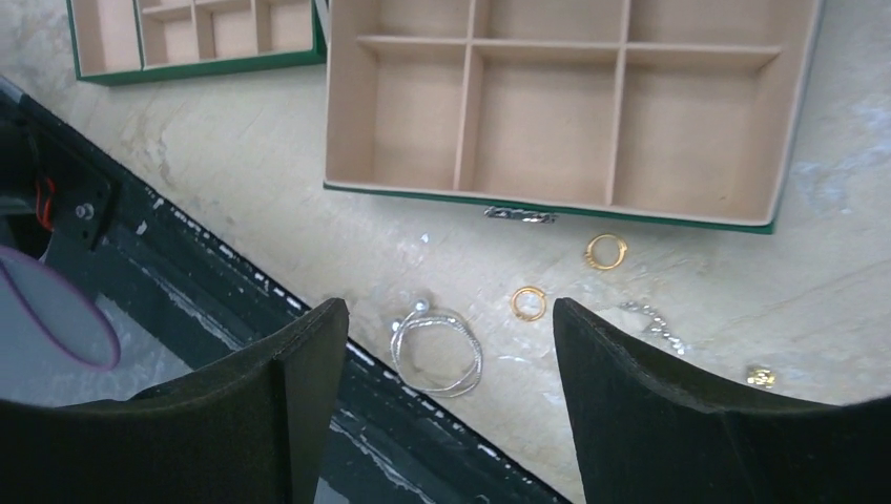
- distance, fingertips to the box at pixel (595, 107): 17.3 centimeters.
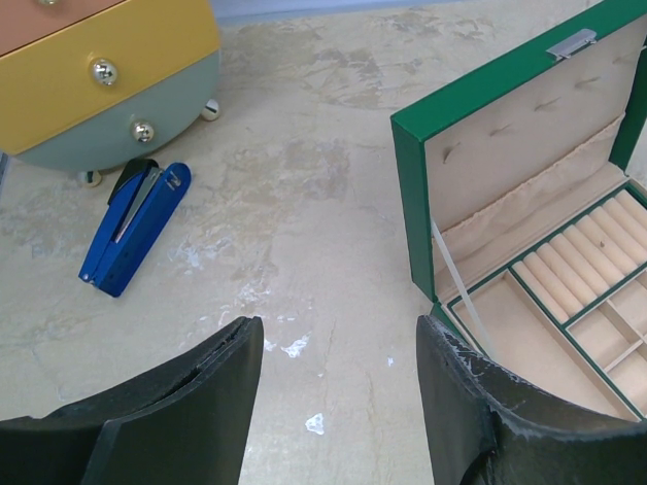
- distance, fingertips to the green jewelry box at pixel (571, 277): 29.2 centimeters.
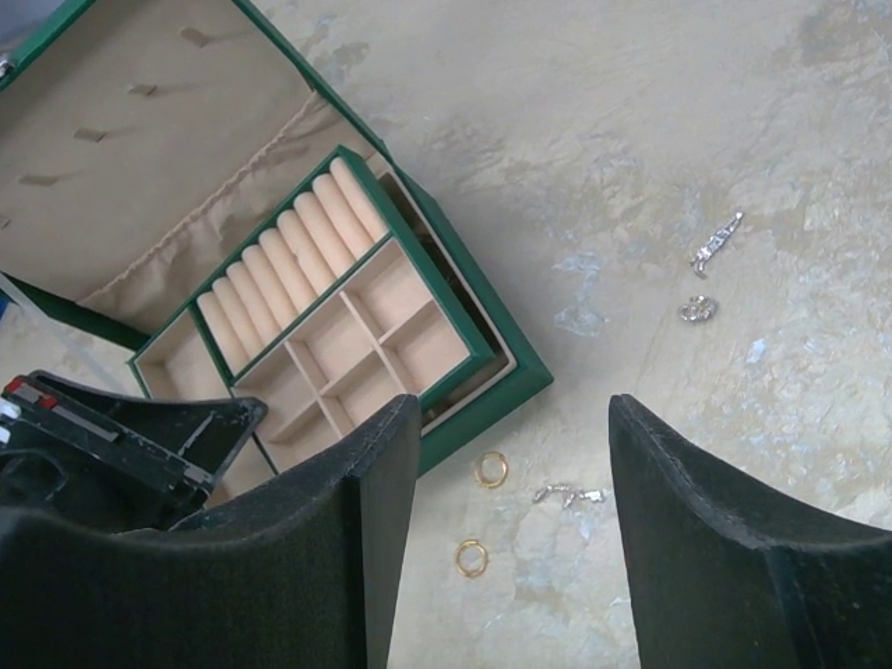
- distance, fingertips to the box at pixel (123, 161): 32.6 centimeters.
